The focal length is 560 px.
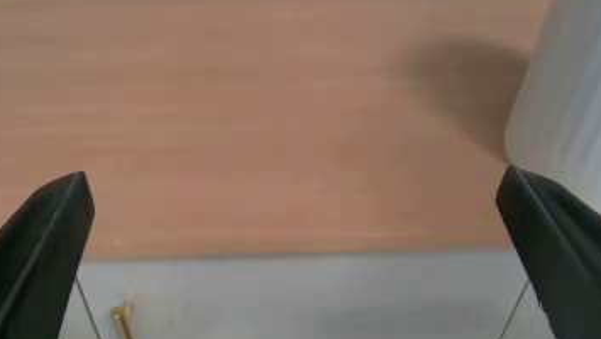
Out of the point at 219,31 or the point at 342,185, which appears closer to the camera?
the point at 342,185

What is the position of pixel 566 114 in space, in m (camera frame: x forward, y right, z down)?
(0.391, 0.179, -0.036)

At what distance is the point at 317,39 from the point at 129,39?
218 millimetres

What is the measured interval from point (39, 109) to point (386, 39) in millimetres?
379

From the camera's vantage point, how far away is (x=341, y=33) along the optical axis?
0.656 m

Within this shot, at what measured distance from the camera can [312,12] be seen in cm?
69.9

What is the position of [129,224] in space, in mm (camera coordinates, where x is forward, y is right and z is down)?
(402, -129, 41)

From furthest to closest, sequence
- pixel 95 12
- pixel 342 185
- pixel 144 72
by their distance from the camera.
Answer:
pixel 95 12 → pixel 144 72 → pixel 342 185

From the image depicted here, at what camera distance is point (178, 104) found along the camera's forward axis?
0.533 metres

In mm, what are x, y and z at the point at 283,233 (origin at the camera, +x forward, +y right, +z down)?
(399, -13, 46)

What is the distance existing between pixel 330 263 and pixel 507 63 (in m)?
0.318

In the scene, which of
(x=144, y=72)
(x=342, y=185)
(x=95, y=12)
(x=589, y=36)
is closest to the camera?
(x=589, y=36)

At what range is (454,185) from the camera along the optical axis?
0.442 m

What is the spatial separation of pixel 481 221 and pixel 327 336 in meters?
0.178

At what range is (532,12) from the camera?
70.7cm

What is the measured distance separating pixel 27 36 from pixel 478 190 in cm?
54.2

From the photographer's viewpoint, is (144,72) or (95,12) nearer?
(144,72)

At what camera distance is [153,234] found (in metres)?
0.395

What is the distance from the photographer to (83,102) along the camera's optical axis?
536 mm

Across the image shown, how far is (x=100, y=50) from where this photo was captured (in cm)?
62.3

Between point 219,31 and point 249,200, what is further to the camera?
point 219,31

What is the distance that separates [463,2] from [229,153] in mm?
418

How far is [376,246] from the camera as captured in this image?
1.308ft
